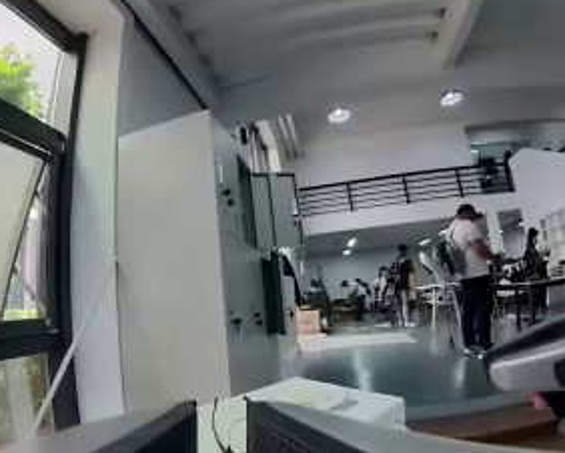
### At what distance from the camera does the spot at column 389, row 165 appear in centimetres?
592.0

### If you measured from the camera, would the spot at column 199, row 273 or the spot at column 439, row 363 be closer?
spot at column 199, row 273

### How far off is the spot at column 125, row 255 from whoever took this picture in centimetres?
98.9

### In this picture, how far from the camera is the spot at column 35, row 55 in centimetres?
104.6

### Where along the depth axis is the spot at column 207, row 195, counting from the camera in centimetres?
98.1

